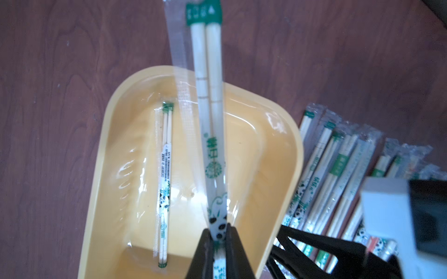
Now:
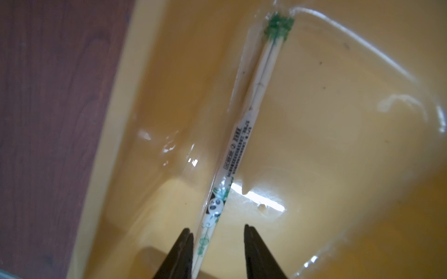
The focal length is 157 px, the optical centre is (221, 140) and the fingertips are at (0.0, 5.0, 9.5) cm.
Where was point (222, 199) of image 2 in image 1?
[166, 195]
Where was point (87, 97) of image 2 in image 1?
[76, 157]
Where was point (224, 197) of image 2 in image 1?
[167, 193]
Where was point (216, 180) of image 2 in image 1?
[160, 185]
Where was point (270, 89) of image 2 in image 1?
[174, 133]
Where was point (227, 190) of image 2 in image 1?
[167, 189]
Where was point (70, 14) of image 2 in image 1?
[64, 119]
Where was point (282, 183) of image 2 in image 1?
[198, 178]
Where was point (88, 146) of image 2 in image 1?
[79, 186]
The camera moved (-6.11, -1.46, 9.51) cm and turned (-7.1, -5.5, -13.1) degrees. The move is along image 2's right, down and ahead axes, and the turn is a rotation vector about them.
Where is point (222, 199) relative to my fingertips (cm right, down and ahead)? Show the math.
Match in image 1: (166, 195)
Lens distortion: small
Corrected for the turn = (166, 195) rotated by (7.1, 5.5, 13.1) degrees = (176, 162)
Parallax in x = 176 - 222 = -46 px
Pixels from centre = 176 - 221 = -45 px
Depth = (focal length × move right - pixels from centre × move ahead) / parallax = (157 × (-6.11) - (-45) × 9.51) / (-46) = (-959.27 - (-427.95)) / (-46) = -531.32 / (-46) = 11.6 cm
Right of the camera ≈ 0.1 cm
Down from the camera ≈ 4.0 cm
Offset = (right, down, depth) - fingertips = (0.1, 4.0, 11.6) - (0.0, 5.0, 9.5) = (0.1, -1.0, 2.1) cm
Is that point where the fingertips would close? no
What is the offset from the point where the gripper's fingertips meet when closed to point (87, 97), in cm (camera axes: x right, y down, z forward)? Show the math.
Match in image 1: (76, 157)
Lens distortion: small
Corrected for the turn = (76, 157) rotated by (7.1, 5.5, 13.1) degrees = (103, 108)
Parallax in x = 103 - 87 = 16 px
Pixels from centre = 103 - 221 = -118 px
Depth = (focal length × move right - pixels from centre × move ahead) / parallax = (157 × (-6.11) - (-118) × 9.51) / 16 = (-959.27 - (-1122.18)) / 16 = 162.91 / 16 = 10.2 cm
Right of the camera ≈ -8.7 cm
Down from the camera ≈ -2.6 cm
Offset = (right, down, depth) - fingertips = (-8.7, -2.6, 10.2) - (0.0, 5.0, 9.5) = (-8.7, -7.6, 0.7) cm
Is that point where the fingertips would close? no
